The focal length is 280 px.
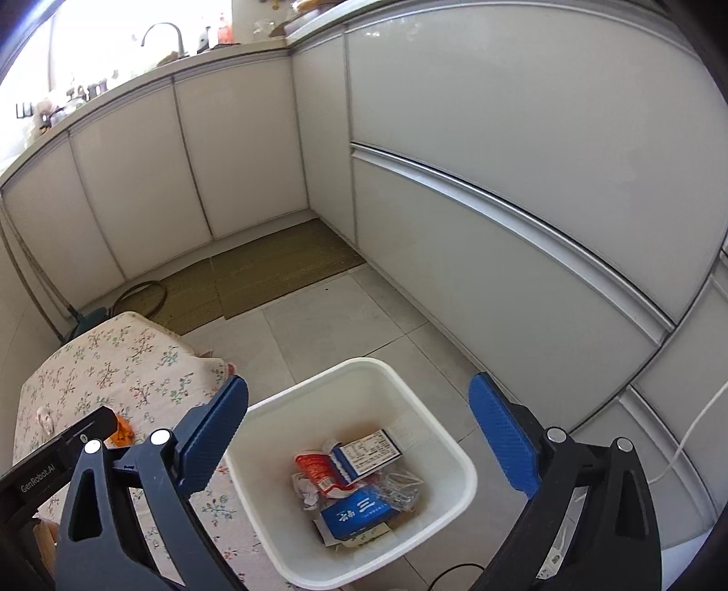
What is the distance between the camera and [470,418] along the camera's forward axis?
52.6 cm

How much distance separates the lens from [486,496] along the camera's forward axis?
1.316ft

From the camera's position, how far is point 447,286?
0.530 m

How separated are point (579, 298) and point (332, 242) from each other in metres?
0.860

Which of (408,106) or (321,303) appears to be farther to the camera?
(321,303)

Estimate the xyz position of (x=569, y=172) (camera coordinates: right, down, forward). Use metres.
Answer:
(0.242, -0.147, 0.229)

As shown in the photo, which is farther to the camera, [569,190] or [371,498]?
[371,498]

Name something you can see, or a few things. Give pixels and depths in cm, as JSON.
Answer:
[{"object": "blue carton", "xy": [360, 514], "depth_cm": 33.5}, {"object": "red wrapper", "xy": [319, 468], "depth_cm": 37.3}]

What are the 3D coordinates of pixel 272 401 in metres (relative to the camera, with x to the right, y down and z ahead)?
(-0.100, 0.116, 0.301)

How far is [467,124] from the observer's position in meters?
0.323

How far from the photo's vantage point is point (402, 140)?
461 mm

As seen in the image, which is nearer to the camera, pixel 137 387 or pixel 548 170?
pixel 548 170

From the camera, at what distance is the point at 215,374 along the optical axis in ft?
1.196

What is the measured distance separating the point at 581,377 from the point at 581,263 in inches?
6.65

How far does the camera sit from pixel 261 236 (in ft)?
3.492

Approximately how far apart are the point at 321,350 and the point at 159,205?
74.2 centimetres

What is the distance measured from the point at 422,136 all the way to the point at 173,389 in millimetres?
554

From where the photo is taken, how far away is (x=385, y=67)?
388 millimetres
